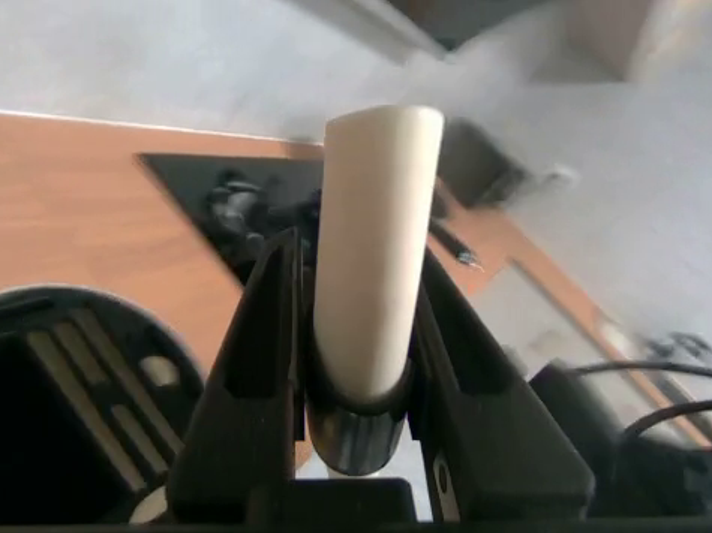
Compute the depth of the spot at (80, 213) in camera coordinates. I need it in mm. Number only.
577
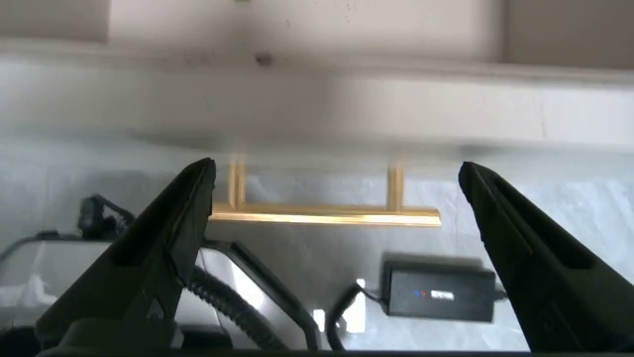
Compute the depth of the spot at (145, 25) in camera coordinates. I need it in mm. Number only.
261
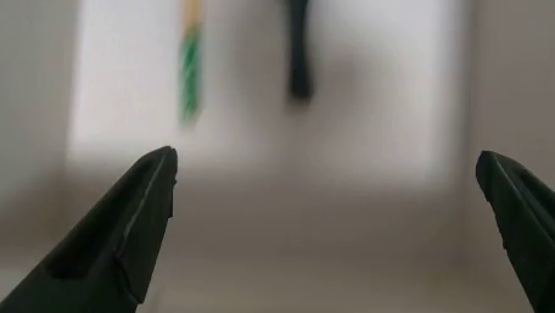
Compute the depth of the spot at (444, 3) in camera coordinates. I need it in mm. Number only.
315
